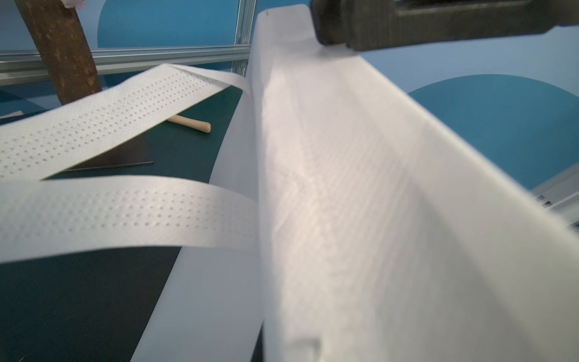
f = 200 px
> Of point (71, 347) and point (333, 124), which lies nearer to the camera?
point (333, 124)
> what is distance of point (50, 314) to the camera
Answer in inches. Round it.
8
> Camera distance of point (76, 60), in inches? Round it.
10
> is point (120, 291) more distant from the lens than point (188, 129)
no
